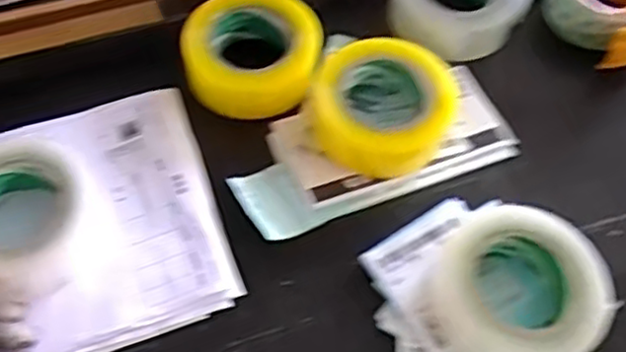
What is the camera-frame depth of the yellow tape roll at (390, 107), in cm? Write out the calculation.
Edge pixels: (303, 107), (458, 107)
Actual size across the view ≈ 13.8 cm
Size in the image = 458 − 303 = 155 px
Focal length ≈ 700 px
Distance from the camera = focal length × actual size / size in the image = 700 × 13.8 / 155 = 62.3 cm
